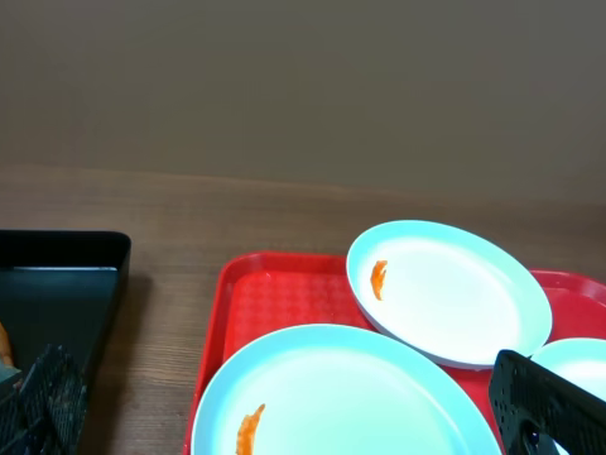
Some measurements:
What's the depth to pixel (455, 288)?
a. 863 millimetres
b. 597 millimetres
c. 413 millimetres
c.
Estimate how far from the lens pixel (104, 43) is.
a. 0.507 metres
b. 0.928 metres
a.
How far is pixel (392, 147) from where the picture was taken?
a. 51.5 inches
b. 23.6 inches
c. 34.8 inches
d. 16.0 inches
b.
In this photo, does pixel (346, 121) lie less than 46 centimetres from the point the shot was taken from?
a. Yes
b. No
b.
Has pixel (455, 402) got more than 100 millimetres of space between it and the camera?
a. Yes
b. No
a.
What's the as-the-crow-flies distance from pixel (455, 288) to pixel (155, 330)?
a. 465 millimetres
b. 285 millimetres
b.
